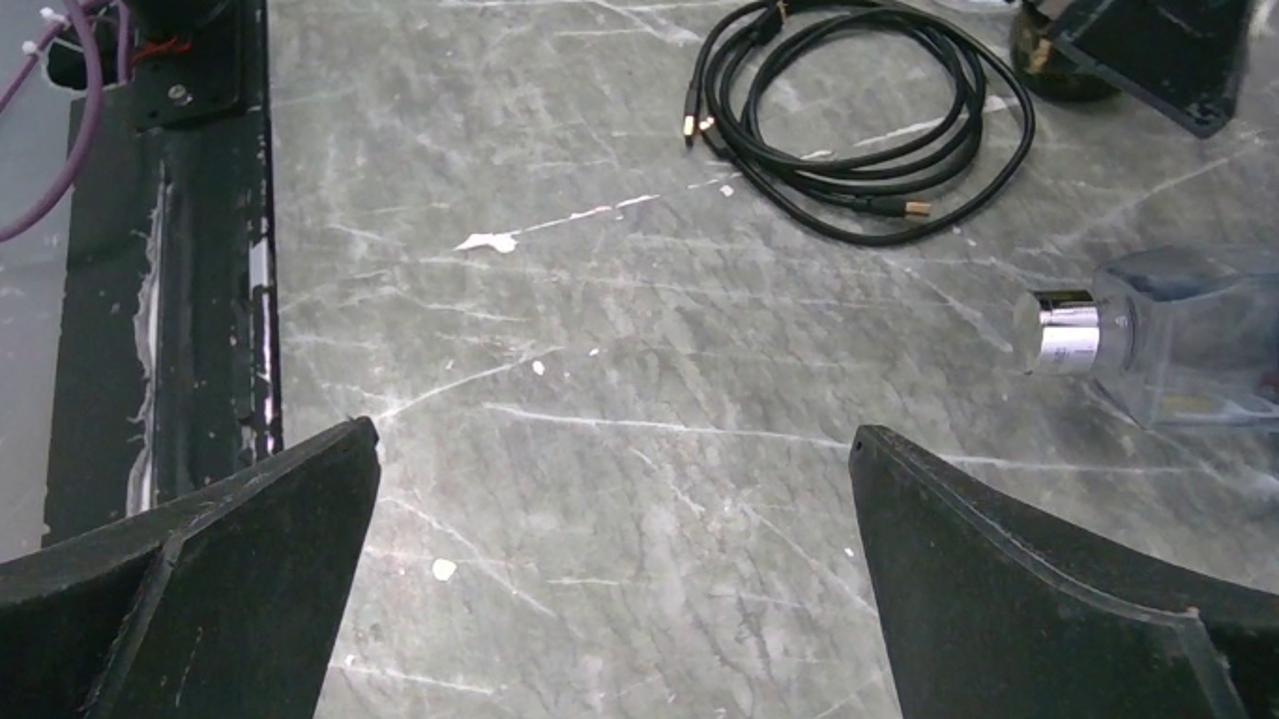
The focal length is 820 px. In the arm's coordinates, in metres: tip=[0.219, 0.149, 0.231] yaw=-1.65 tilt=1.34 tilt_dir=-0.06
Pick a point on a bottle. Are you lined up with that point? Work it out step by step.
Bottle: pixel (1251, 337)
Going straight down, the gripper lands at: (678, 621)
Gap right in the image ≈ 0.210 m
Gap up in the image ≈ 0.079 m
Image right, in the arm's axes = (cos(yaw), sin(yaw)) = (cos(-1.65), sin(-1.65)) = (-0.079, -0.997)
Image up, in the arm's axes = (-sin(yaw), cos(yaw)) = (0.997, -0.079)
Move = gap right · image right + gap up · image up = 0.210 · (-0.079, -0.997) + 0.079 · (0.997, -0.079) = (0.062, -0.216) m
Target = tip + move = (0.219, 0.149) + (0.062, -0.216) = (0.281, -0.067) m
Distance to move = √(0.062² + (-0.216)²) = 0.225 m
Lined up (within 0.02 m)? 0.225 ≥ 0.02, so no
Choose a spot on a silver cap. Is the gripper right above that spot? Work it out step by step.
Silver cap: pixel (1058, 313)
Going straight down, the gripper lands at: (678, 621)
Gap right in the image ≈ 0.152 m
Gap up in the image ≈ 0.096 m
Image right, in the arm's axes = (cos(yaw), sin(yaw)) = (cos(-1.65), sin(-1.65)) = (-0.079, -0.997)
Image up, in the arm's axes = (-sin(yaw), cos(yaw)) = (0.997, -0.079)
Move = gap right · image right + gap up · image up = 0.152 · (-0.079, -0.997) + 0.096 · (0.997, -0.079) = (0.084, -0.159) m
Target = tip + move = (0.219, 0.149) + (0.084, -0.159) = (0.303, -0.010) m
Distance to move = √(0.084² + (-0.159)²) = 0.180 m
Lined up (within 0.02 m)? 0.180 ≥ 0.02, so no
